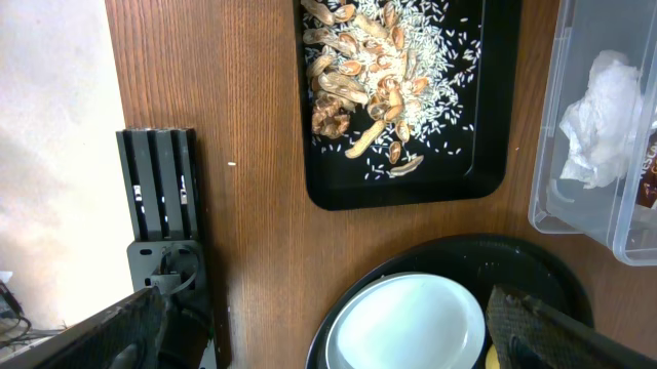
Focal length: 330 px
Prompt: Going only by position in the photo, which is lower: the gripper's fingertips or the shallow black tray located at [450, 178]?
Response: The gripper's fingertips

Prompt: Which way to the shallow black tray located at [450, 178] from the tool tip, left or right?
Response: Right

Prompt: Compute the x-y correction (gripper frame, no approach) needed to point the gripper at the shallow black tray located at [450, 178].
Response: Right by 12.6 centimeters, down by 7.4 centimeters

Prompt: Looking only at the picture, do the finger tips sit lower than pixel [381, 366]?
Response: No

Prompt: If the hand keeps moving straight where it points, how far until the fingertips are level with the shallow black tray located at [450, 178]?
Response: 24.4 centimeters

